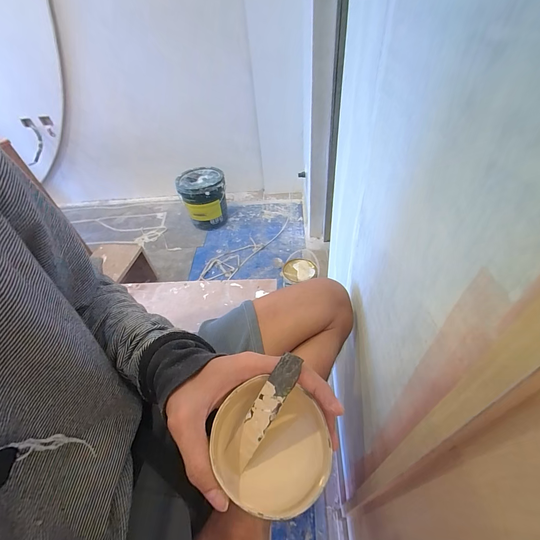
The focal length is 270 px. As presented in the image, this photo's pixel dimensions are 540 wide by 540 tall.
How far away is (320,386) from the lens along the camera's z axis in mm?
203

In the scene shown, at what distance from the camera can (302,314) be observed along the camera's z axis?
1.499 ft

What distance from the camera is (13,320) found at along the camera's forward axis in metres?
0.200

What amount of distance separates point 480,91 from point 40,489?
44.3cm

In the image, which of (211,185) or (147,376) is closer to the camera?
(147,376)

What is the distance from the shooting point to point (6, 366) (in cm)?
20.4

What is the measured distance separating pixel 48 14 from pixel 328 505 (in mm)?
2386

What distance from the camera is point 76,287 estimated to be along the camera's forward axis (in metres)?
0.293

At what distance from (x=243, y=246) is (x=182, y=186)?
0.497 metres

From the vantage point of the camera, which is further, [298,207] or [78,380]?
[298,207]

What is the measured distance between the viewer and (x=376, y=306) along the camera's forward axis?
1.332ft

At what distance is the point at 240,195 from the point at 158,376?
1944 millimetres

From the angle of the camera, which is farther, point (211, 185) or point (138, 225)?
point (138, 225)

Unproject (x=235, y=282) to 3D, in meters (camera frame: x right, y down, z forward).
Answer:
(-0.087, 0.031, 0.689)

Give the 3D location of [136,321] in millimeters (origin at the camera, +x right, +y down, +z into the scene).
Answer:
(-141, 54, 289)

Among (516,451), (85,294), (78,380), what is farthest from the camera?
(85,294)

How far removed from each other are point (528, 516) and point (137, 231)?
2.033 meters

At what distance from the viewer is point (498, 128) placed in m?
0.160

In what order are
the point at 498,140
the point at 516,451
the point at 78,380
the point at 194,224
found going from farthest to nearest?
the point at 194,224 > the point at 78,380 > the point at 498,140 > the point at 516,451

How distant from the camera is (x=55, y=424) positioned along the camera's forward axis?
24.0 cm

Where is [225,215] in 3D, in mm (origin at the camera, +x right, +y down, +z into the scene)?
(-289, -358, 1790)

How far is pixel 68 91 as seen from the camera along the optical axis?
160.8 cm

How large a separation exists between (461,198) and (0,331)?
13.38 inches
